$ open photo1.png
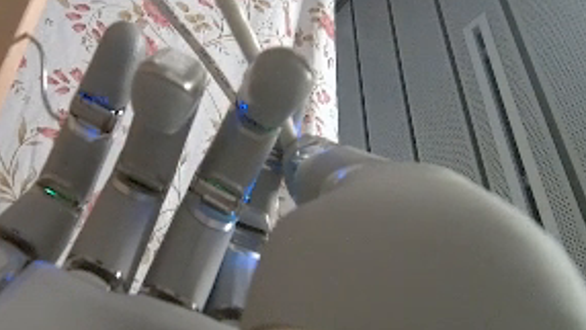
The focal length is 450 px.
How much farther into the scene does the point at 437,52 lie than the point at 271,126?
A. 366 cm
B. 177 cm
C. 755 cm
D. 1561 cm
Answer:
B.
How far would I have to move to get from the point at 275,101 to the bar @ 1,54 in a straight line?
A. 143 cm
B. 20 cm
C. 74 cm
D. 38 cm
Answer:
B.
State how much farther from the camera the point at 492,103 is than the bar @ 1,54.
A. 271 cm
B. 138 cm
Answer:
B.
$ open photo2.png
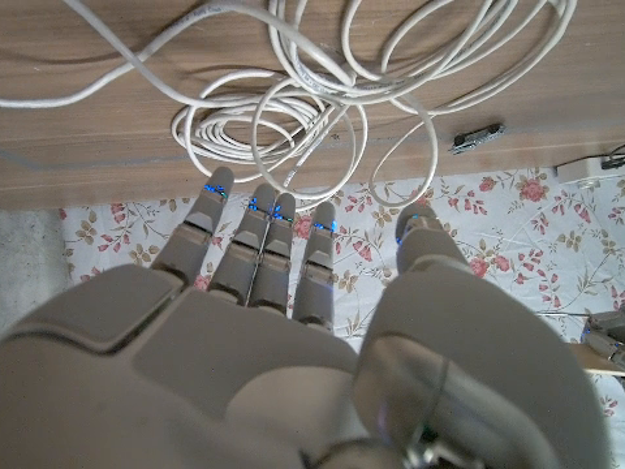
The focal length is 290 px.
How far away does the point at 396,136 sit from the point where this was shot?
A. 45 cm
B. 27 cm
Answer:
A.
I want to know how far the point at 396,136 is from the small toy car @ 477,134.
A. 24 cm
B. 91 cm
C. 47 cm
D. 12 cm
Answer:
D.
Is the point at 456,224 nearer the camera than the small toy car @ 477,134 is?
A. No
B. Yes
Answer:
A.
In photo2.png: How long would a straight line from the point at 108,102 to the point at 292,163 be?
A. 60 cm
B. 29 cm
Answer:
B.
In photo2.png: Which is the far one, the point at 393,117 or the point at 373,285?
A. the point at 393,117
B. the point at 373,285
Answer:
B.
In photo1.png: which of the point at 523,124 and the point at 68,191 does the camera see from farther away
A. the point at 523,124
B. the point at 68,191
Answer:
A.
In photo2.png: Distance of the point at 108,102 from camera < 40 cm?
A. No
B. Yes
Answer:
B.
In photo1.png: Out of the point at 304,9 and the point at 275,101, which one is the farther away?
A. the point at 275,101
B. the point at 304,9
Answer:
B.
